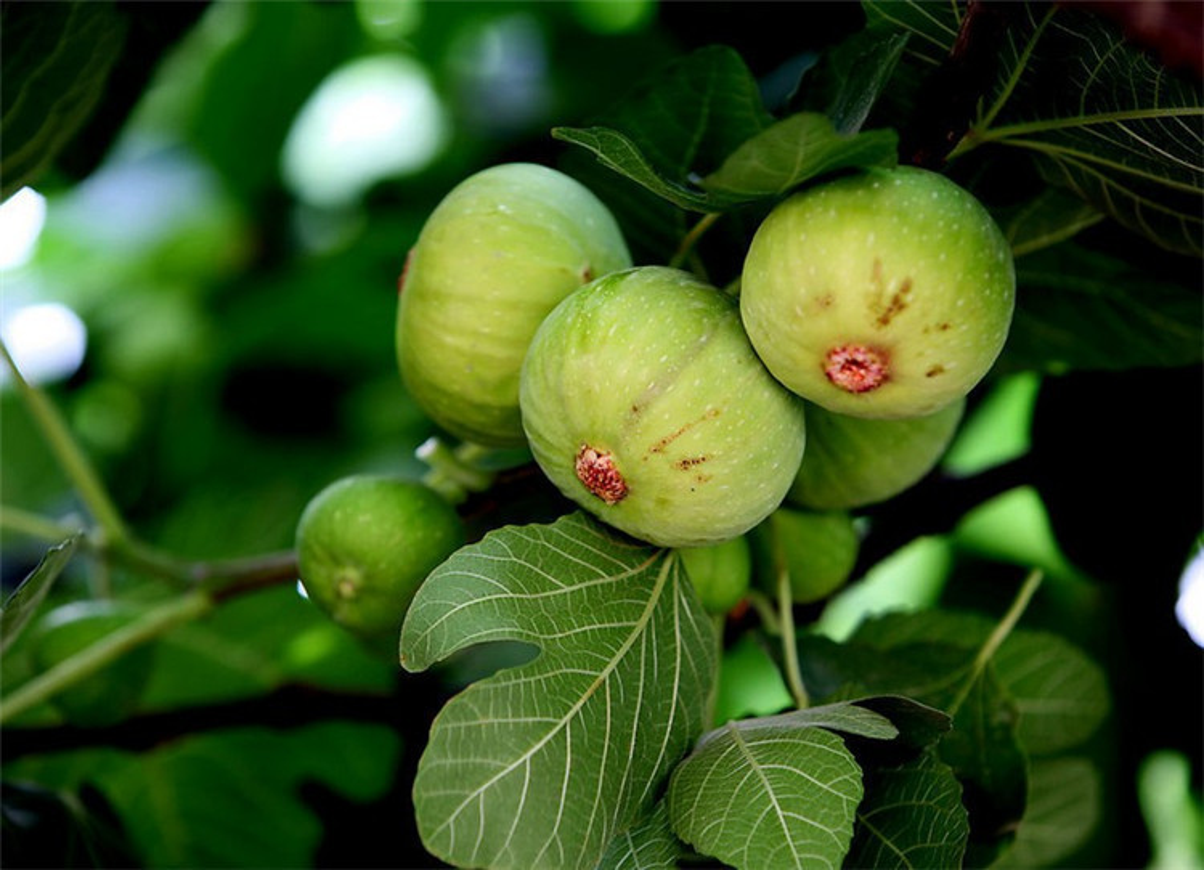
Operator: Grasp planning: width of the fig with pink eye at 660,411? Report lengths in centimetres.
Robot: 4.8cm.
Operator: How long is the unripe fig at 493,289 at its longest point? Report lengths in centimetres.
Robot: 5.0cm.
